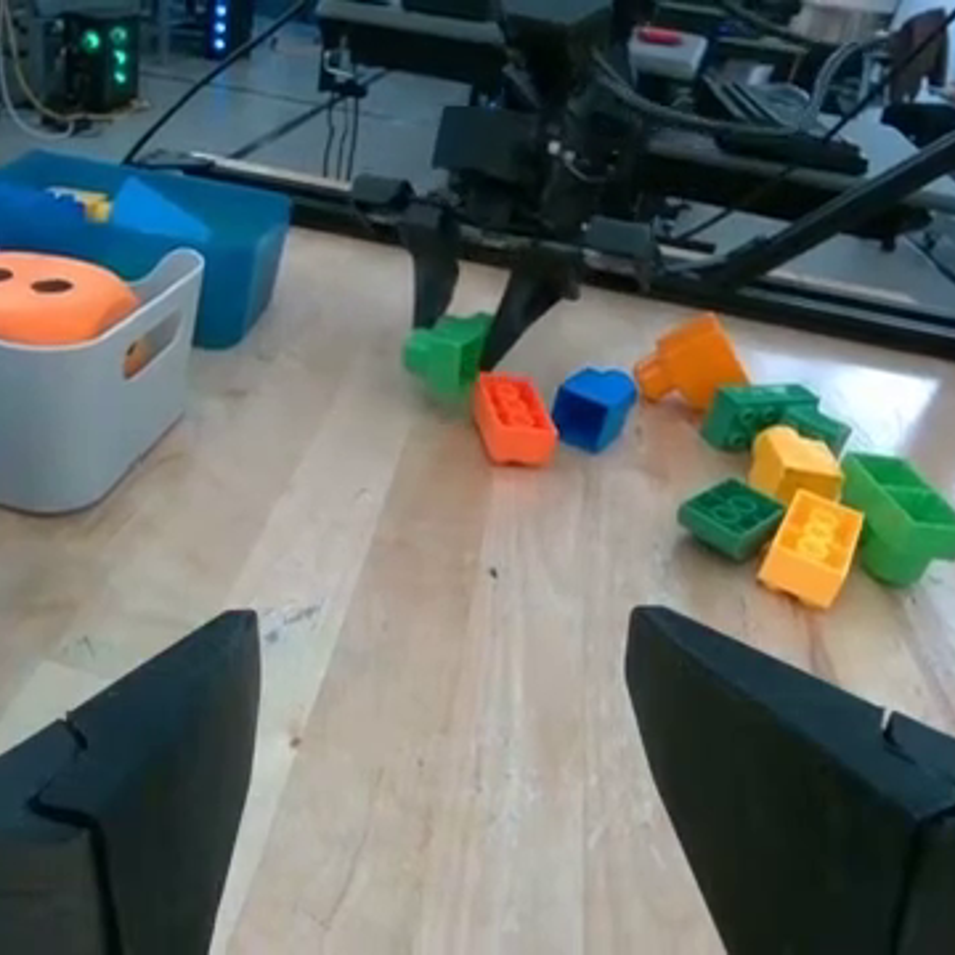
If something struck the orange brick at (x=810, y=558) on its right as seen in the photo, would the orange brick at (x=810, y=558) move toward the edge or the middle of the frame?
The middle
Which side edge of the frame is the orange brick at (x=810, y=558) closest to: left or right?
Right
